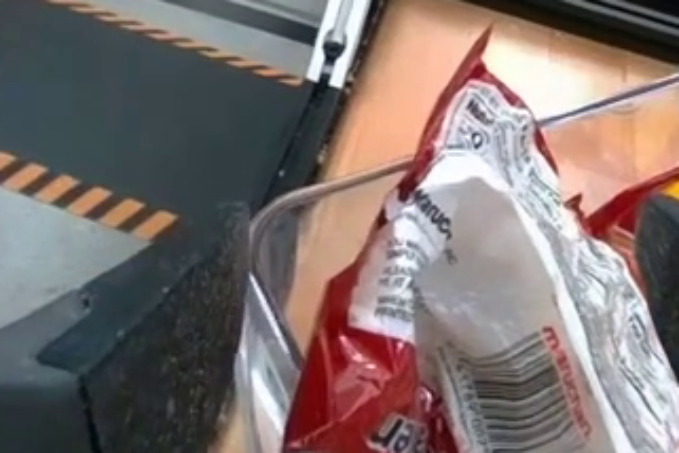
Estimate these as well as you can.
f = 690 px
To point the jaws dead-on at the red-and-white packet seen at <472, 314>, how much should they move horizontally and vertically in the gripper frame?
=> 0.008 m to the right, 0.027 m down
